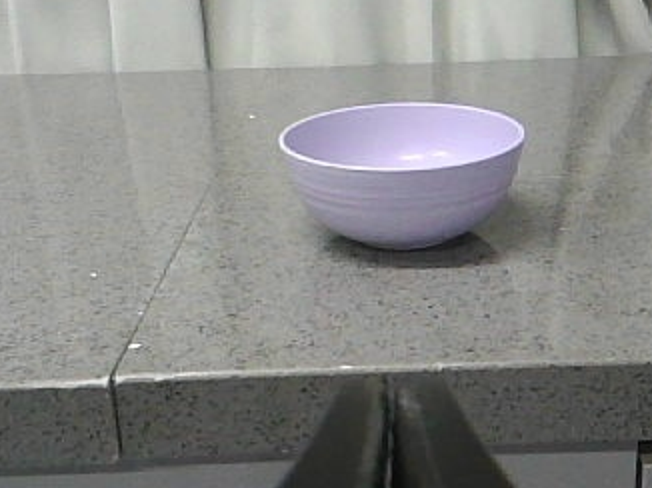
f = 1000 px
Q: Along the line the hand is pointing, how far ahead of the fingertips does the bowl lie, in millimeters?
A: 352
